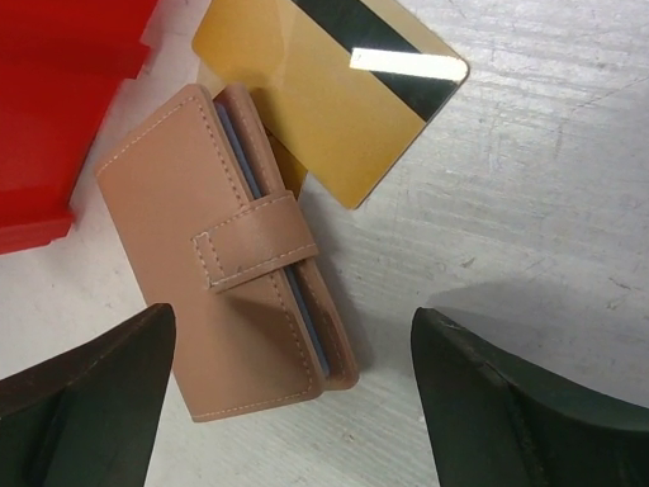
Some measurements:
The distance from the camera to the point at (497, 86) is 13.1 centimeters.
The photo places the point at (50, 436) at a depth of 7.3 centimeters.
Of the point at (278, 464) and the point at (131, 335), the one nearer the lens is the point at (131, 335).
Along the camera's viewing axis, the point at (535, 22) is 12.4 centimeters out.
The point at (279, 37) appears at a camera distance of 15.9 centimeters.
